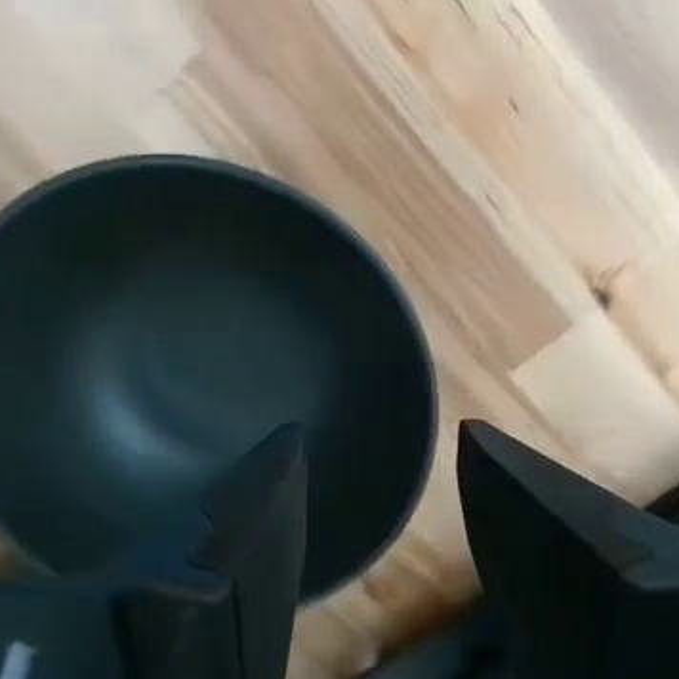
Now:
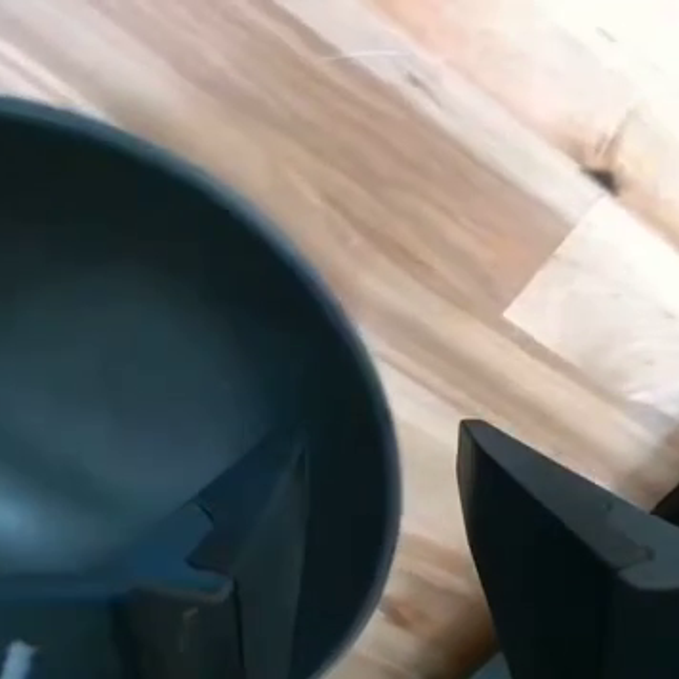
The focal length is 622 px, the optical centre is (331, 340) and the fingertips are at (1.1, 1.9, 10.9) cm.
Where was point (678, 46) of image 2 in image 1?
[672, 222]
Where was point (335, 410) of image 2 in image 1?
[388, 409]
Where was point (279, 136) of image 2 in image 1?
[382, 208]
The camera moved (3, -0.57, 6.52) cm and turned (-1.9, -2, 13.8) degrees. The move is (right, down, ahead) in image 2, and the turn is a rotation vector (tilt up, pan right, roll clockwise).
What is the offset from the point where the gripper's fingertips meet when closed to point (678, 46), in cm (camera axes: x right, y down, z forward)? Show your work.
Same point in image 1: (672, 222)
Lens distortion: small
Corrected for the turn = (672, 222) rotated by (1.9, 2, -13.8) degrees = (662, 115)
Disparity in y = 115 - 46 = 69 px
Pixels from centre = 115 - 340 = -225 px
Depth = (focal length * move down - pixels from centre * move ahead) / disparity = (622 * (-0.57) - (-225) * 6.52) / 69 = (-354.54 - (-1467)) / 69 = 1112.46 / 69 = 16.1 cm
Right of the camera = (x - centre x) * depth / focal length = (678 - 331) * 16.1 / 622 = 9.0 cm
Down from the camera = (y - centre y) * depth / focal length = (46 - 340) * 16.1 / 622 = -7.6 cm
From the fingertips = (right, down, depth) - fingertips = (9.0, -7.6, 16.1) - (1.1, 1.9, 10.9) = (7.9, -9.5, 5.2) cm
If I closed now, would that point be between the fingertips? no
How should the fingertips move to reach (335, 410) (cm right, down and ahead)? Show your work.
Same point in image 1: (388, 409)
Lens distortion: small
Corrected for the turn = (388, 409) rotated by (1.9, 2, -13.8) degrees = (422, 370)
Disparity in x = 422 - 335 = 87 px
Pixels from centre = 422 - 331 = 91 px
Depth = (focal length * move right - pixels from centre * move ahead) / disparity = (622 * 3 - 91 * 6.52) / 87 = (1866 - 593.32) / 87 = 1272.68 / 87 = 14.6 cm
Right of the camera = (x - centre x) * depth / focal length = (335 - 331) * 14.6 / 622 = 0.1 cm
Down from the camera = (y - centre y) * depth / focal length = (410 - 340) * 14.6 / 622 = 1.6 cm
From the fingertips = (right, down, depth) - fingertips = (0.1, 1.6, 14.6) - (1.1, 1.9, 10.9) = (-1.0, -0.3, 3.7) cm
If I closed now, would that point be between the fingertips? no
